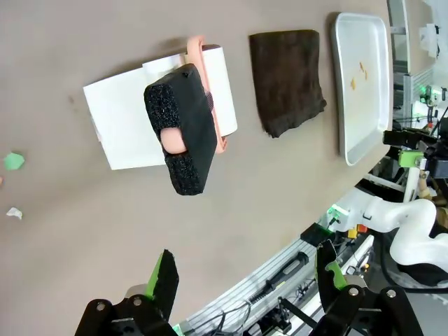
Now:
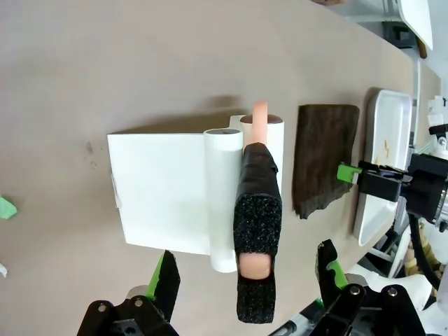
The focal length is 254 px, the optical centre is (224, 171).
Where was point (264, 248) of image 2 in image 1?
[171, 123]
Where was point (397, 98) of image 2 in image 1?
[367, 21]
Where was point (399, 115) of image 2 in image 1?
[373, 38]
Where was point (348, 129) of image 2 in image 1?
[309, 52]
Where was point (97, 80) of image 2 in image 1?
[68, 50]
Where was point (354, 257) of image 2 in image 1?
[349, 179]
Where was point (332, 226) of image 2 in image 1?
[313, 146]
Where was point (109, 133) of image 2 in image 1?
[84, 85]
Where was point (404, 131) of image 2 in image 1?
[382, 53]
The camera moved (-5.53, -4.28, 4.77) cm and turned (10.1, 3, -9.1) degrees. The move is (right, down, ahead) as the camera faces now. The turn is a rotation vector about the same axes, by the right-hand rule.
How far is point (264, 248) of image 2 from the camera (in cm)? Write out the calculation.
Match in image 1: (171, 123)
Lens distortion: small
Corrected for the turn = (171, 123) rotated by (-10.1, -3, 9.1) degrees = (163, 159)
Shift in x = 163 - 264 = -101 px
Pixels from centre = 163 - 224 = -61 px
Depth = (focal length * move right - pixels from centre * move ahead) / shift = (254 * (-5.53) - (-61) * 4.77) / (-101) = (-1404.62 - (-290.97)) / (-101) = -1113.65 / (-101) = 11.0 cm
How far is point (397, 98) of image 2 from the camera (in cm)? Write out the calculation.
Match in image 1: (367, 21)
Lens distortion: too large to triangulate
Estimated depth ~ 52.9 cm
